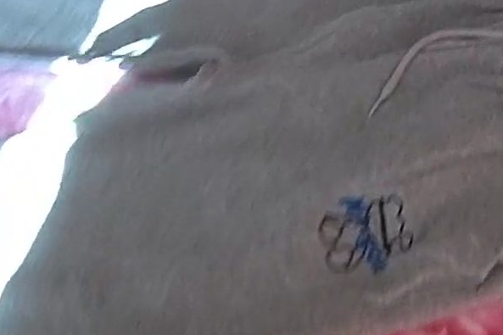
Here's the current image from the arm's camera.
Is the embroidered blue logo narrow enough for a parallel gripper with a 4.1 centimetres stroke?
no
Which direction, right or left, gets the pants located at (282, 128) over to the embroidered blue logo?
right
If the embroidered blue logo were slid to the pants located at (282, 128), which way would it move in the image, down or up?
up
